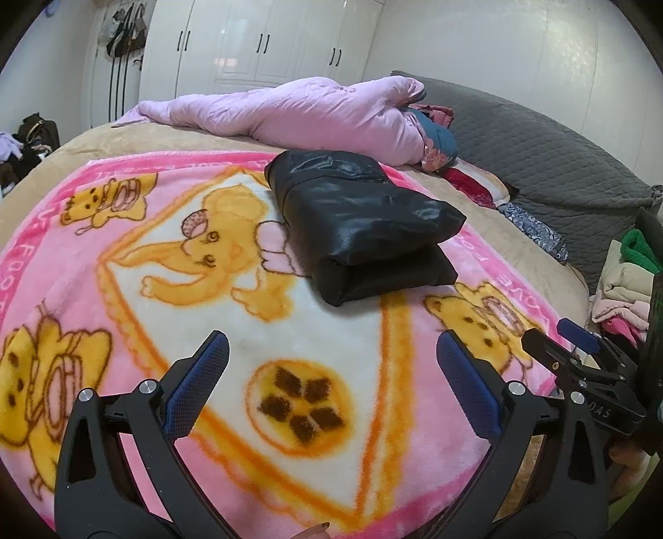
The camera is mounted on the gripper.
<question>Nearer to camera: the jacket located at <356, 224>, or pixel <301, 447>?</question>
<answer>pixel <301, 447></answer>
<question>Where along the depth axis is the pink blanket located at <257, 414>, counting from the camera? Report lengths in centimetres.</question>
<answer>17.2 cm</answer>
<question>I'd like the distance from the camera to pixel <247, 298>. Report lengths in centimetres.</question>
<answer>27.3 cm</answer>
<question>Please tell me whether pixel <263, 191> or pixel <494, 105> is farther from the camera.</question>
<answer>pixel <494, 105></answer>
<question>Range to pixel <248, 333>? Report lengths in centimetres.</question>
<answer>23.6 cm</answer>
<question>Distance of pixel <142, 294> from camera < 50 cm? Yes or no?</question>
<answer>yes</answer>
